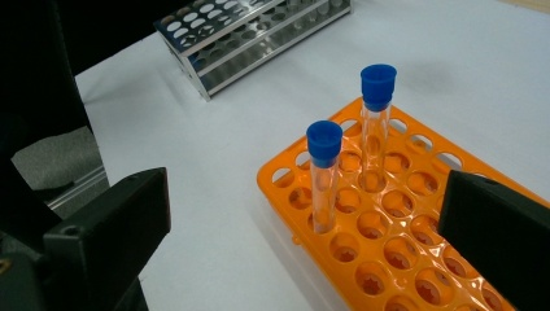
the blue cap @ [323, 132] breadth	1.4 cm
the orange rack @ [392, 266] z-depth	16.4 cm
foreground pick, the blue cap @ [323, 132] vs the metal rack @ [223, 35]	The blue cap
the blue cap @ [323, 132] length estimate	2.2 cm
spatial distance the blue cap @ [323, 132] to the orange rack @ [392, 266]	9.6 cm
